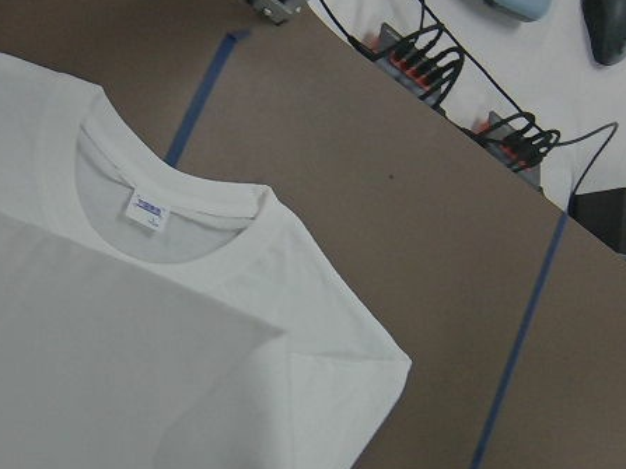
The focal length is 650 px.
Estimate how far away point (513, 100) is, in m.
0.780
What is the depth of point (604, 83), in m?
0.868
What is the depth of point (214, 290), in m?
0.480
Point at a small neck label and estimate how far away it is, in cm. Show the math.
Position in the image: (144, 212)
Opposite edges: (129, 203), (166, 221)
Size in pixels = sqrt((166 - 129)^2 + (221 - 203)^2) = 41 px
True size ≈ 2.8 cm
Depth = focal length * true size / size in pixels = 650 * 2.8 / 41 = 44.4 cm
